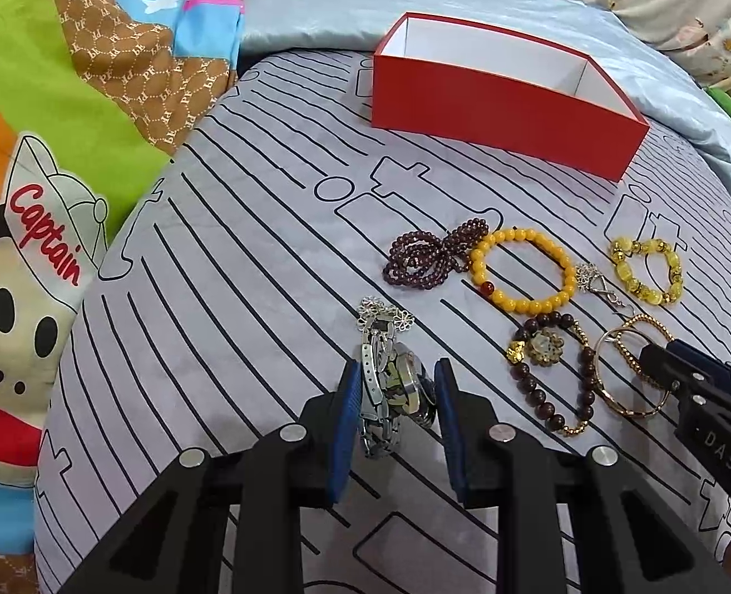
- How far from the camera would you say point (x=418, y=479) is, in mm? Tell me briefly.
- Relative to the camera, point (x=418, y=479) sits at a depth of 131mm.
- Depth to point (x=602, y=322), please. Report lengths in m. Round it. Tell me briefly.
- From where the picture was taken, point (x=602, y=322) is about 0.17m away.
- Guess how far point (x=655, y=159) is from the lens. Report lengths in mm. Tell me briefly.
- The depth of point (x=655, y=159) is 260mm.
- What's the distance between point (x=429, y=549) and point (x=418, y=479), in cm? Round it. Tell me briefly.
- A string stretched from point (x=429, y=549) to point (x=418, y=479) would measure 3cm.
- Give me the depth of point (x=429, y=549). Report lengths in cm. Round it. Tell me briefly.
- Measured from the camera, point (x=429, y=549) is 11cm away.
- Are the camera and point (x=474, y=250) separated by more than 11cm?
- Yes
